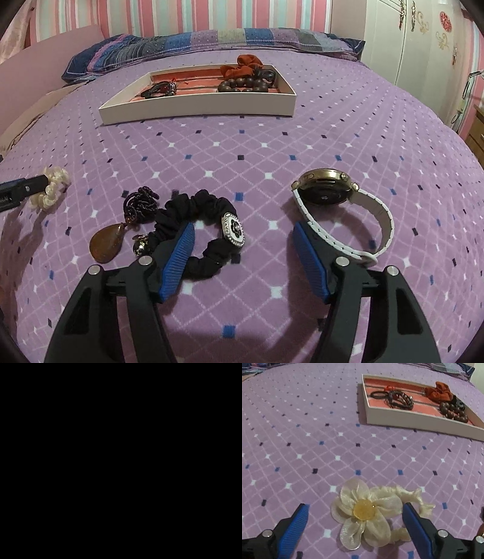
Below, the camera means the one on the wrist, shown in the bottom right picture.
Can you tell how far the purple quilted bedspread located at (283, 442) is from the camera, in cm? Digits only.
20.4

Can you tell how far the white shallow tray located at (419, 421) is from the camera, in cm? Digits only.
24.6

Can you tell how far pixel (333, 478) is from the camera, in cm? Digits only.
16.7

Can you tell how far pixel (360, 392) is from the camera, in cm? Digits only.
35.7

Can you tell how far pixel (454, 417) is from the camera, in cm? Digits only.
30.8

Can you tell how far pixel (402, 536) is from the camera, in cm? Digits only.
12.1

